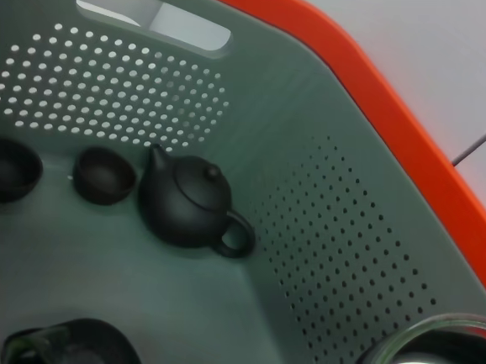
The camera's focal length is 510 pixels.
Q1. For my lab report, what is the width of the dark teapot at 184,191, in millimetres? Reply in plain English.
A1. Around 88mm, I'd say.

Q2. what is distance of the dark teapot at 184,191 to the camera
(Unit: millimetres) Reply in plain English.
A2. It's roughly 395mm from the lens.

